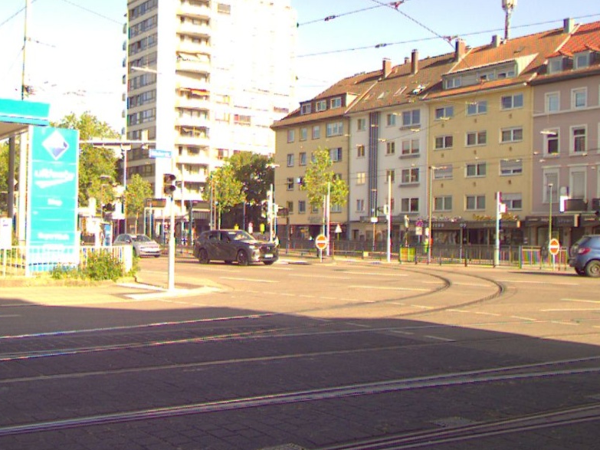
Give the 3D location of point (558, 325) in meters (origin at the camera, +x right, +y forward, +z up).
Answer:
(3.73, 12.16, -1.44)

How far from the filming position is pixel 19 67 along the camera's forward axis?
3066cm

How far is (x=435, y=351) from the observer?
8.90m

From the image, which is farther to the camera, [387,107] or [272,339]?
[387,107]

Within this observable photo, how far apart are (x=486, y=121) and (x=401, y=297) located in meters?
58.0

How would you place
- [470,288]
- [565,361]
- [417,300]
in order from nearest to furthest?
1. [565,361]
2. [417,300]
3. [470,288]

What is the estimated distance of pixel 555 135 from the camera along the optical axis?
66.5 meters

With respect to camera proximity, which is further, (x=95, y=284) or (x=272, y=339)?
(x=95, y=284)

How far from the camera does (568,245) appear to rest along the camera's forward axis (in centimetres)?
2979

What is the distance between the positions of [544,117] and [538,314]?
56.8 metres

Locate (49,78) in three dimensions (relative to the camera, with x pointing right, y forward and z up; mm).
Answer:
(-10022, 29021, 5650)

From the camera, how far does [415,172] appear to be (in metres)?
77.0

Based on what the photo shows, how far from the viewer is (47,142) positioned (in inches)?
745

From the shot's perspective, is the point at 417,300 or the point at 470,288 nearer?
the point at 417,300

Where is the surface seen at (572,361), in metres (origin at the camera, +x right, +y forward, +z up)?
(2.84, 8.78, -1.41)

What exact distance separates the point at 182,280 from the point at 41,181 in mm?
4584

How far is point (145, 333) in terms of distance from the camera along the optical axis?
962 cm

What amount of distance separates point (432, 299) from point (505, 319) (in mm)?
3230

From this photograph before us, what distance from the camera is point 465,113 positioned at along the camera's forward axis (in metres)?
73.0

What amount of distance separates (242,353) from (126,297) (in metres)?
7.76

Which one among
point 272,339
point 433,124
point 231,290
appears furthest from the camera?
point 433,124

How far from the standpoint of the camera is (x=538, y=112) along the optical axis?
67654mm

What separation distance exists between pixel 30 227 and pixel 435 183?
5984 centimetres
